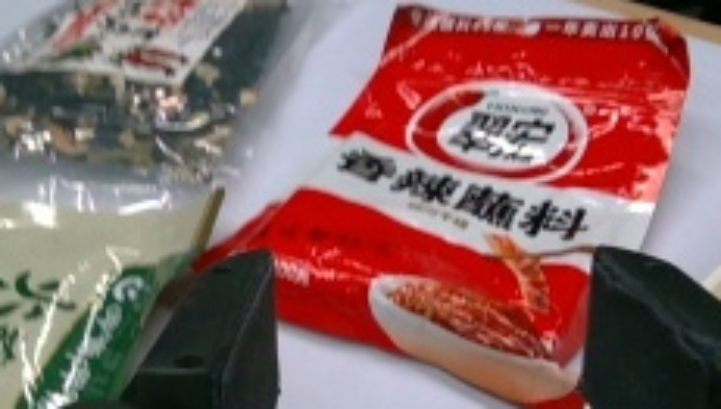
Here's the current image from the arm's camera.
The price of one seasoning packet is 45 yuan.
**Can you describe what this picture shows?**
A red and white food packet with Chinese writing lies between two black gripper fingers, with a clear bag of dark pieces and a pale green package to its left.

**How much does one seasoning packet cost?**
45 yuan

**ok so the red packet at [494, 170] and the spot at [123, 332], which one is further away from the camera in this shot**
From the camera's viewpoint, the farther of the red packet at [494, 170] and the spot at [123, 332] is the red packet at [494, 170].

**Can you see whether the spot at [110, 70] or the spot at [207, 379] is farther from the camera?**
Between the spot at [110, 70] and the spot at [207, 379], the one lying at greater depth is the spot at [110, 70].

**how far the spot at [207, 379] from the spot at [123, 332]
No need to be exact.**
A straight line from the spot at [207, 379] to the spot at [123, 332] would be 18 cm long.

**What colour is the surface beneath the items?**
White

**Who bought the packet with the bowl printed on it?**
Can't tell from the photo

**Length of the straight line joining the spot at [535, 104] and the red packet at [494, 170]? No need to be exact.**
The real-world distance between the spot at [535, 104] and the red packet at [494, 170] is approximately 5 cm.

